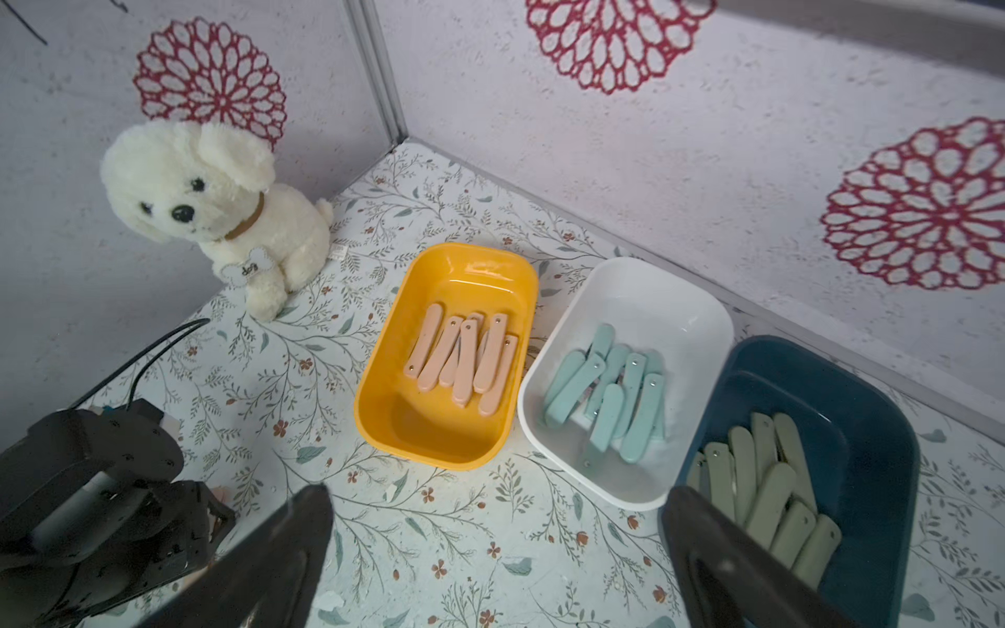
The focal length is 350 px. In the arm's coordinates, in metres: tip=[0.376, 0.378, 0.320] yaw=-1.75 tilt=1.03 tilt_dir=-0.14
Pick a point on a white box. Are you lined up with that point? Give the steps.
White box: at (652, 304)
Spot straight below the gripper: (518, 535)
Gap right in the picture ≈ 0.181 m
Gap up in the picture ≈ 0.240 m
Picture right, in the arm's axes = (cos(yaw), sin(yaw)) = (cos(-1.75), sin(-1.75)) = (-0.178, -0.984)
Picture up, in the arm's axes = (-sin(yaw), cos(yaw)) = (0.984, -0.178)
Move = gap right × picture right + gap up × picture up = 0.181 × (-0.178, -0.984) + 0.240 × (0.984, -0.178) = (0.204, -0.221) m
New position = tip + move = (0.376, 0.378) + (0.204, -0.221) = (0.580, 0.157) m
Length of the move = √(0.204² + (-0.221)²) = 0.301 m
Lined up (within 0.02 m)? 0.301 ≥ 0.02, so no
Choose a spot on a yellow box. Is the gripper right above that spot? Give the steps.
Yellow box: at (429, 424)
Spot straight below the gripper: (518, 535)
Gap right in the picture ≈ -0.101 m
Gap up in the picture ≈ 0.104 m
Picture right, in the arm's axes = (cos(yaw), sin(yaw)) = (cos(-1.75), sin(-1.75)) = (-0.178, -0.984)
Picture up, in the arm's axes = (-sin(yaw), cos(yaw)) = (0.984, -0.178)
Move = gap right × picture right + gap up × picture up = -0.101 × (-0.178, -0.984) + 0.104 × (0.984, -0.178) = (0.120, 0.081) m
New position = tip + move = (0.376, 0.378) + (0.120, 0.081) = (0.496, 0.459) m
Length of the move = √(0.120² + 0.081²) = 0.145 m
Lined up (within 0.02 m)? 0.145 ≥ 0.02, so no
